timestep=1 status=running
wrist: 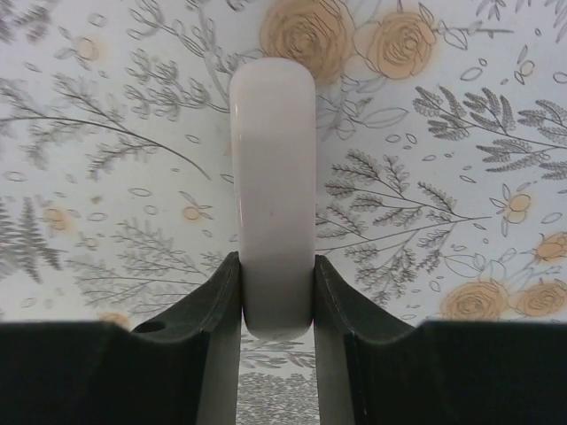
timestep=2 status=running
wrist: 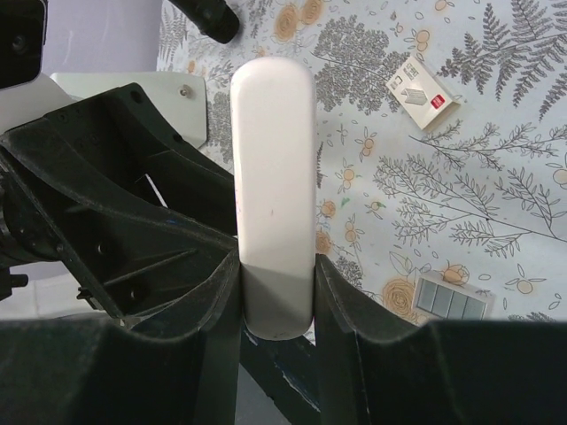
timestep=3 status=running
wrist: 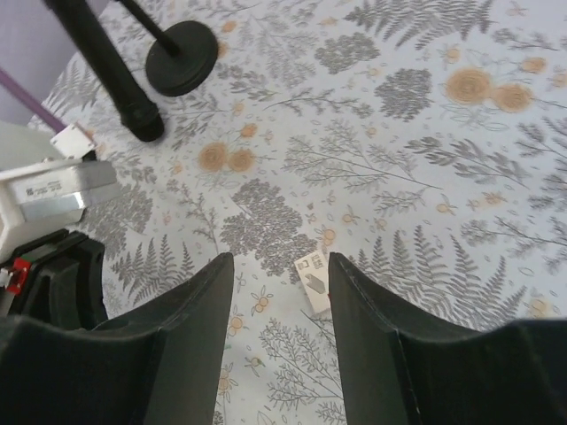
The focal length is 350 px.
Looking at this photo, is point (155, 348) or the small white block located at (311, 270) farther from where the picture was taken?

the small white block located at (311, 270)

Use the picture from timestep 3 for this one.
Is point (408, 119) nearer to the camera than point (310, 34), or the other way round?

point (408, 119)

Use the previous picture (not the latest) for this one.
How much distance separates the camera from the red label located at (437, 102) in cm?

25.9 centimetres

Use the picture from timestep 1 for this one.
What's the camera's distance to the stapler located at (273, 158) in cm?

11.3 centimetres

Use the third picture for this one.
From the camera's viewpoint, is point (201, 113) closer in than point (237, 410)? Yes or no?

no

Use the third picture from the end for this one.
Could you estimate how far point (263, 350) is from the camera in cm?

23.9 centimetres

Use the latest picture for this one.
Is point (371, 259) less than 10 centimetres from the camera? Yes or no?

no

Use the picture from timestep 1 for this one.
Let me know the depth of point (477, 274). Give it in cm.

20.4 centimetres

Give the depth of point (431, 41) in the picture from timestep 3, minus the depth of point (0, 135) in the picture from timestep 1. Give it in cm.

19.5 centimetres

